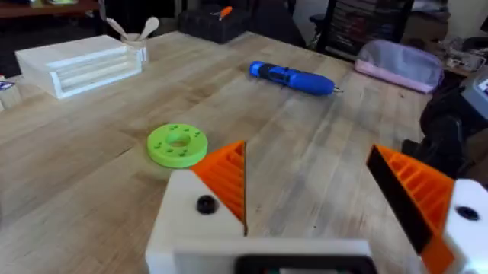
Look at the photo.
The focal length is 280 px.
lens-to-blue screwdriver distance: 26 inches.
the blue screwdriver end-to-end length: 10 inches.
depth reading for the green disc: 17 inches.
estimated depth of the cream holder: 22 inches.
